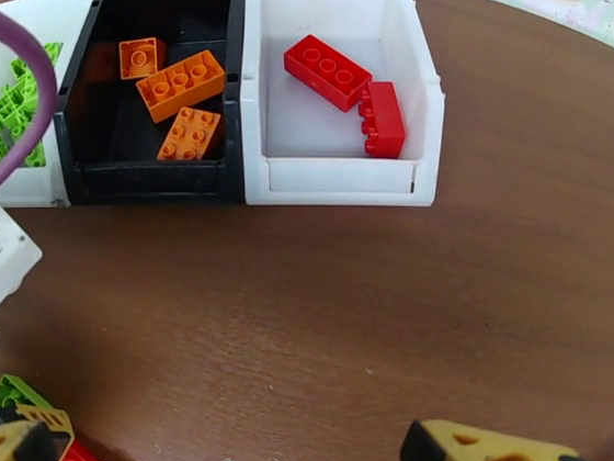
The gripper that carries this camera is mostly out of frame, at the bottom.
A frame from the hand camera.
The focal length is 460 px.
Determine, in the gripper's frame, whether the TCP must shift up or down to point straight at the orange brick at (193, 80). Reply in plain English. Move the gripper up.
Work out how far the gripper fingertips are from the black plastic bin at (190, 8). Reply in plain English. Estimated at 33.9 centimetres.
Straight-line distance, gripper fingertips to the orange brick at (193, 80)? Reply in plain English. 29.8 centimetres, roughly.
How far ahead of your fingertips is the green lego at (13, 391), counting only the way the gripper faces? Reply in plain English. About 12.0 centimetres.
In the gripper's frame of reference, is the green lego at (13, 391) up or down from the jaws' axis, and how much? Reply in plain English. It's 12.8 centimetres down in the gripper's frame.
